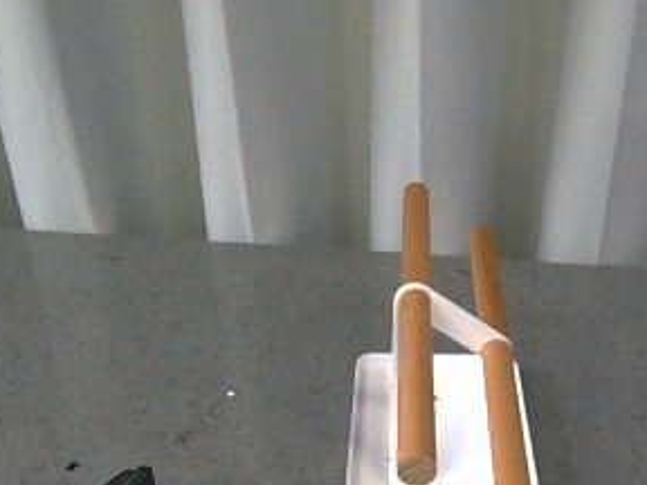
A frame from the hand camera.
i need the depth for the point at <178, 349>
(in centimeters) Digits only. 62.5
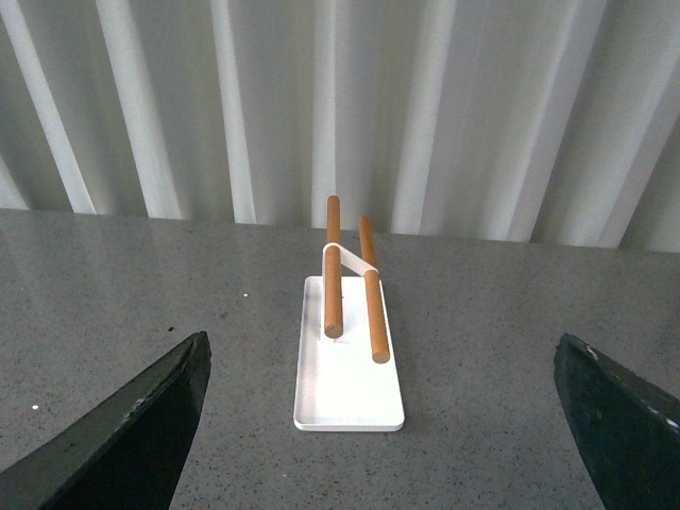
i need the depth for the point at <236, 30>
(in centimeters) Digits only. 56.6
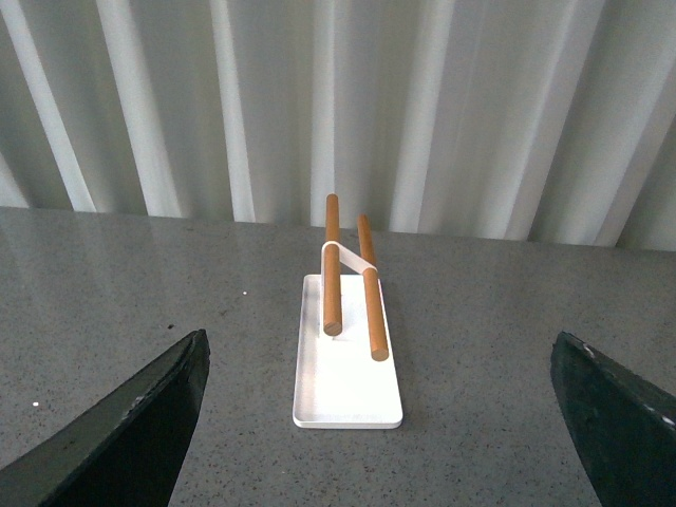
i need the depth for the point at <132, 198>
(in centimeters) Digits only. 78.2
